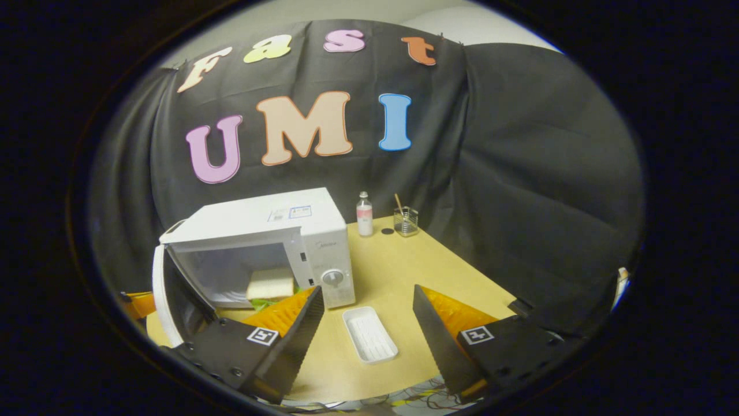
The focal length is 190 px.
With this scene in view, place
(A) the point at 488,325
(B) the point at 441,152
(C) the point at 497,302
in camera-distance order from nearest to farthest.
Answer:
(A) the point at 488,325
(C) the point at 497,302
(B) the point at 441,152

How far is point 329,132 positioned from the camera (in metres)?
0.64

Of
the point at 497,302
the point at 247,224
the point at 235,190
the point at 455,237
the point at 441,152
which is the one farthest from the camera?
the point at 455,237

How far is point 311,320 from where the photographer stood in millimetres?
100

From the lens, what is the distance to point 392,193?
85.2cm

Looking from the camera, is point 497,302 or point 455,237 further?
point 455,237

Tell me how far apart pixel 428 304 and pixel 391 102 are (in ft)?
2.64

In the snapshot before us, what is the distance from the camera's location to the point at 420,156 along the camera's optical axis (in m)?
0.80

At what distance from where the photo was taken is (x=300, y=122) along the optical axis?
58.2cm

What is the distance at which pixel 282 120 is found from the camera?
55.2cm

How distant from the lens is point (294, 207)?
15.42 inches

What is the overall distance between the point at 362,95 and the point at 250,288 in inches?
32.27

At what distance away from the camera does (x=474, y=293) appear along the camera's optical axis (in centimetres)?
40.0

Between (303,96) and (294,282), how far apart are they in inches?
27.82

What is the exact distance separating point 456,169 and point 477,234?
434 millimetres

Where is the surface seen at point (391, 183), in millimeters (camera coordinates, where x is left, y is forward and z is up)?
(-103, 830, 156)

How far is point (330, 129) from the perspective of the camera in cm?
63.6

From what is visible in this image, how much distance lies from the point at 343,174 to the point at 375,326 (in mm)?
630

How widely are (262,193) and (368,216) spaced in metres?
0.44

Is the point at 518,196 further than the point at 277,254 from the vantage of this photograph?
Yes

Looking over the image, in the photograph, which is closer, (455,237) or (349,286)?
(349,286)

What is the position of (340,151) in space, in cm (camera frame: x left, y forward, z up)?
(11.2, 69.3, 28.2)

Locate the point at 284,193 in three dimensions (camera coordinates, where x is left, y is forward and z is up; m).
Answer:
(0.245, 0.502, 0.066)
